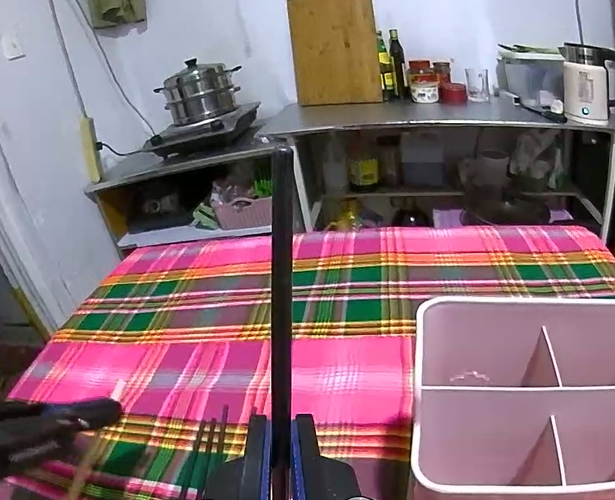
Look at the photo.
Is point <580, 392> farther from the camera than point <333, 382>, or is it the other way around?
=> point <333, 382>
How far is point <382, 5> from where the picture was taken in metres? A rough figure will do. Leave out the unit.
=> 1.3
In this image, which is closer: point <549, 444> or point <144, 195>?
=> point <549, 444>
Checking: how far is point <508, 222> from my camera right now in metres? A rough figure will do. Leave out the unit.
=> 1.2
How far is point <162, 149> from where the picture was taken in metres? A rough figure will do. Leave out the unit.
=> 1.3
